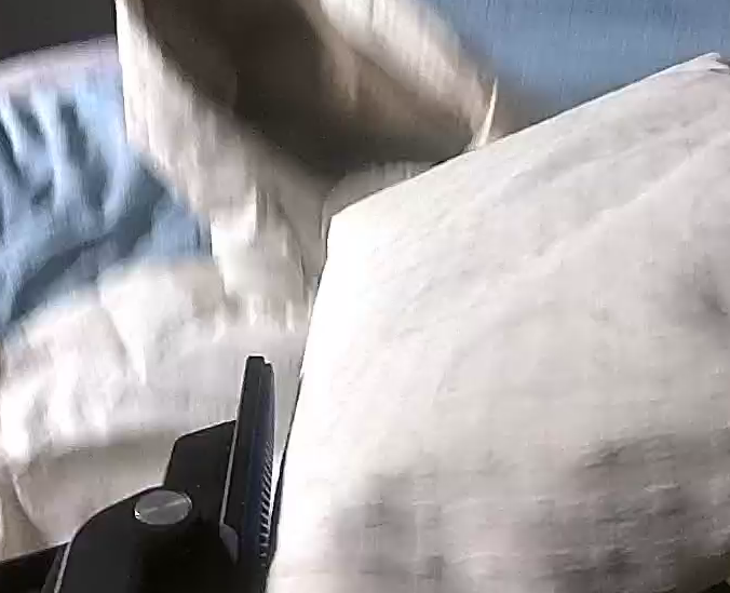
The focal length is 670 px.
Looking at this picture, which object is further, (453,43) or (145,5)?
(145,5)

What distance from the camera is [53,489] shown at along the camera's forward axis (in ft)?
1.232

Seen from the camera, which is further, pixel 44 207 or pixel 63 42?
pixel 63 42

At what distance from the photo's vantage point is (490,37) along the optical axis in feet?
1.926

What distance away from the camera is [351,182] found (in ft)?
1.265

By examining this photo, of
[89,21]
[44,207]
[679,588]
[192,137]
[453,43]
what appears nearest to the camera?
[679,588]

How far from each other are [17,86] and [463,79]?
89.3 cm

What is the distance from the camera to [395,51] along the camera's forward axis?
332 millimetres

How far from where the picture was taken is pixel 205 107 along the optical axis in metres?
0.379

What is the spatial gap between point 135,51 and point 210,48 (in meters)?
0.049

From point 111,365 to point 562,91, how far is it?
1.359 ft

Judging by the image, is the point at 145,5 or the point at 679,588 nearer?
the point at 679,588

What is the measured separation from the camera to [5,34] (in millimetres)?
1891

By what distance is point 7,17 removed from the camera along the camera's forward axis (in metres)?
1.879

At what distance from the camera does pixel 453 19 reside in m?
0.614

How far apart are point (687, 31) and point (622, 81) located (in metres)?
0.092

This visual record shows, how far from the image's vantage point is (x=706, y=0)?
0.527m

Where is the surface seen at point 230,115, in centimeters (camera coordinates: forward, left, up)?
(39.1, 8.2, 11.0)

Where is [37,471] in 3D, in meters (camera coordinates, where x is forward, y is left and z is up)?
(0.378, 0.205, -0.117)

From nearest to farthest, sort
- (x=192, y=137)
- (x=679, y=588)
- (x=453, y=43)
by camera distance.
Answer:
(x=679, y=588), (x=453, y=43), (x=192, y=137)

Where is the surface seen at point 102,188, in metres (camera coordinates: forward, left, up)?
(0.615, 0.259, 0.103)

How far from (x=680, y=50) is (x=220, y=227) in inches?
16.51

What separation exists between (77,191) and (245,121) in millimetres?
306
